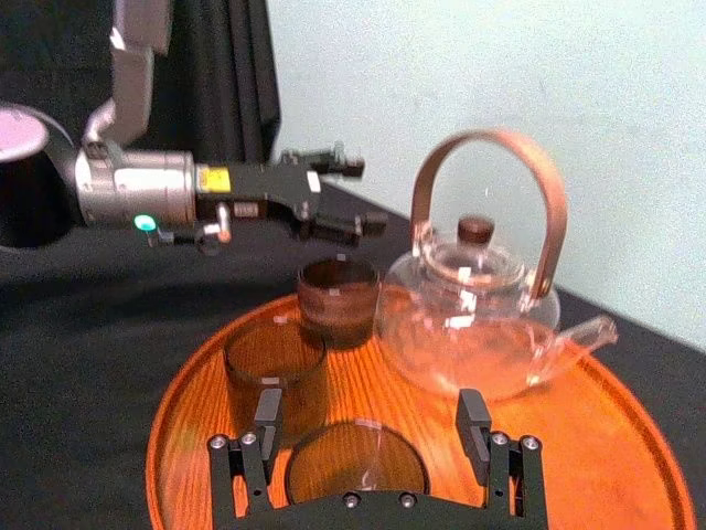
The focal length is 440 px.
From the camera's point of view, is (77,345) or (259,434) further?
(77,345)

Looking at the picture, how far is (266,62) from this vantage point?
3.033 feet

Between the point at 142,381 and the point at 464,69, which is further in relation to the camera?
the point at 464,69

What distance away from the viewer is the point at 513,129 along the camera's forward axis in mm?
520

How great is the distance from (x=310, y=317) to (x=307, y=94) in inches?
25.42

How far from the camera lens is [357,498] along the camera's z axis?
123mm

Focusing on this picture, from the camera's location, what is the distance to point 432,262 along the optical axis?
1.071ft

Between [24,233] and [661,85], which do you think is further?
[661,85]

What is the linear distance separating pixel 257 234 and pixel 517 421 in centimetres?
41.1

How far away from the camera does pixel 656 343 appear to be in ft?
1.276

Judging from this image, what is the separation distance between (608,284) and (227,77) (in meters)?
0.824

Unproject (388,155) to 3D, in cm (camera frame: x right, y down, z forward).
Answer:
(5.5, -19.3, 71.9)

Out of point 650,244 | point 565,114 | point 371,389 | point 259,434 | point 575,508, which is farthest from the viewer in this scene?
point 565,114

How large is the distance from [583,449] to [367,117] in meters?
0.607

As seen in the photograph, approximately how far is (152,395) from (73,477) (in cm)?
7.1

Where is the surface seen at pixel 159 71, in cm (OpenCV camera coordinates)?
(-40.2, -41.1, 88.2)

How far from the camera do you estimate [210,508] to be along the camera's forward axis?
0.781ft

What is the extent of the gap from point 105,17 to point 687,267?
1.061 meters

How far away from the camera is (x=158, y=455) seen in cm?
26.3

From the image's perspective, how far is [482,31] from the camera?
1.710 feet

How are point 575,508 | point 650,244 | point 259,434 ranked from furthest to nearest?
point 650,244
point 575,508
point 259,434

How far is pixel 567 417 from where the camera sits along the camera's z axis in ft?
0.995

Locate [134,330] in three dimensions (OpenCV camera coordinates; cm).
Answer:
(-20.0, 5.3, 38.9)
